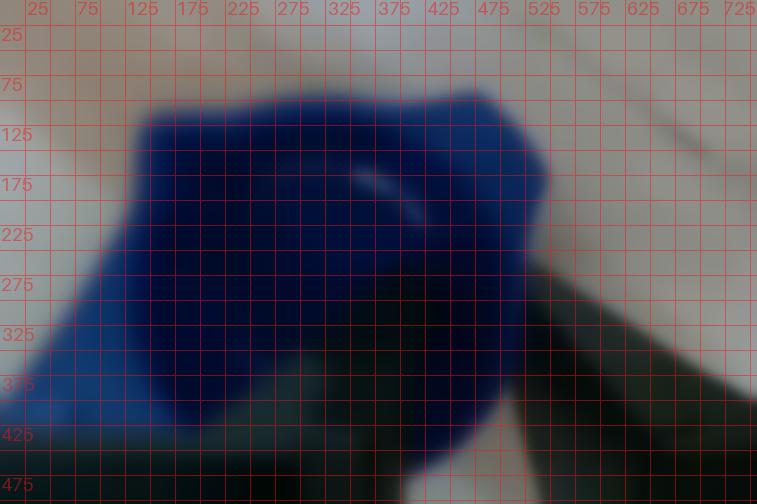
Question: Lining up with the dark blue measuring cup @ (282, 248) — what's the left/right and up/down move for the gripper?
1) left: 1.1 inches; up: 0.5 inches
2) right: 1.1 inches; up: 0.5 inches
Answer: 1

